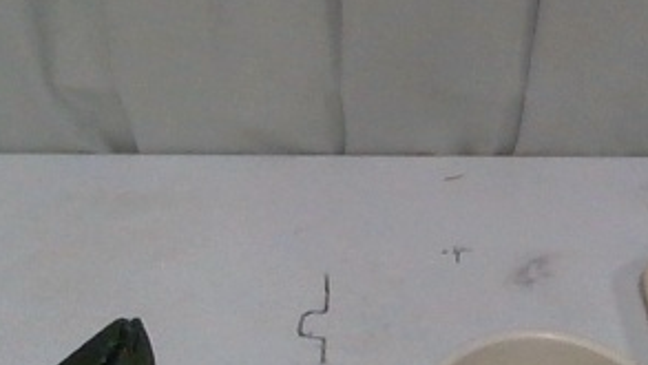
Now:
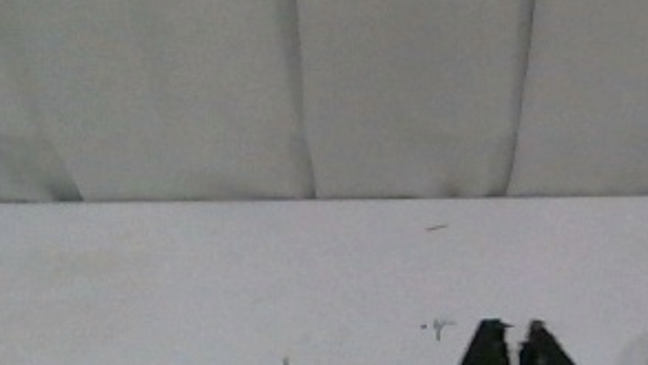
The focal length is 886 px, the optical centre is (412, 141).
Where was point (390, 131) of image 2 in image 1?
[415, 89]
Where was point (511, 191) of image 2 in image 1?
[519, 150]
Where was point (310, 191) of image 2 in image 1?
[341, 147]
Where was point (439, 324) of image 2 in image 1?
[457, 250]
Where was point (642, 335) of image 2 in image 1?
[633, 261]
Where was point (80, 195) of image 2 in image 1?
[137, 148]
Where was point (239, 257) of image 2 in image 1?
[281, 198]
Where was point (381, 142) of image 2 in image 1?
[407, 100]
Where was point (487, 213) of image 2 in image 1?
[497, 167]
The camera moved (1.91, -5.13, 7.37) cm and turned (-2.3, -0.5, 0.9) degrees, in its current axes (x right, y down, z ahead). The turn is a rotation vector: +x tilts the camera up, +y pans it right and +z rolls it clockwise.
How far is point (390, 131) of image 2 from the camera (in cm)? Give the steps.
Match in image 1: (415, 89)
Lens distortion: small
Corrected for the turn = (415, 89) rotated by (2.3, 0.5, -0.9) degrees = (422, 53)
Parallax in y = 53 - 131 = -78 px
Pixels from centre = 53 - 141 = -88 px
Depth = (focal length × move down - pixels from centre × move ahead) / parallax = (886 × (-5.13) - (-88) × 7.37) / (-78) = (-4545.18 - (-648.56)) / (-78) = -3896.62 / (-78) = 50.0 cm
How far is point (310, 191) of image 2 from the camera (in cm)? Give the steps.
Match in image 1: (341, 147)
Lens distortion: small
Corrected for the turn = (341, 147) rotated by (2.3, 0.5, -0.9) degrees = (349, 112)
Parallax in y = 112 - 191 = -79 px
Pixels from centre = 112 - 141 = -29 px
Depth = (focal length × move down - pixels from centre × move ahead) / parallax = (886 × (-5.13) - (-29) × 7.37) / (-79) = (-4545.18 - (-213.73)) / (-79) = -4331.45 / (-79) = 54.8 cm
